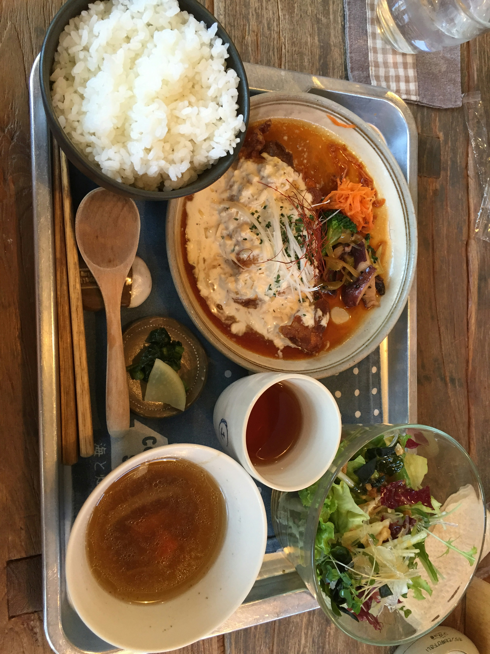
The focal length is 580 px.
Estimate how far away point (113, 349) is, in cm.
38.7
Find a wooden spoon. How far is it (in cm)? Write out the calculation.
Position in the image: (110, 274)
Opposite edges: (102, 188), (120, 435)
Span in pixels = sqrt((120 - 102)^2 + (435 - 188)^2) = 248 px
Real span: about 16.5 cm
Distance from the camera = focal length * real span / span in pixels = 580 * 16.5 / 248 = 38.6 cm
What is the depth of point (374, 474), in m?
0.41
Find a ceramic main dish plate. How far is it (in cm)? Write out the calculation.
Position in the image: (396, 234)
Opposite edges: (284, 369), (357, 116)
Span in pixels = sqrt((357 - 284)^2 + (369 - 116)^2) = 263 px
Real span: about 20.8 cm
Distance from the camera = focal length * real span / span in pixels = 580 * 20.8 / 263 = 45.9 cm
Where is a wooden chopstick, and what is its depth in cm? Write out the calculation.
Position in the image: (63, 323)
Opposite edges: (55, 143), (68, 465)
Span in pixels = sqrt((68 - 55)^2 + (465 - 143)^2) = 322 px
Real span: about 21.5 cm
Distance from the camera = focal length * real span / span in pixels = 580 * 21.5 / 322 = 38.7 cm
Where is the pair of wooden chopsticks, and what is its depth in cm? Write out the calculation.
Position in the image: (71, 322)
Opposite edges: (55, 144), (76, 458)
Span in pixels = sqrt((76 - 55)^2 + (458 - 144)^2) = 315 px
Real span: about 21.0 cm
Distance from the camera = focal length * real span / span in pixels = 580 * 21.0 / 315 = 38.7 cm
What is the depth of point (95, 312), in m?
0.41
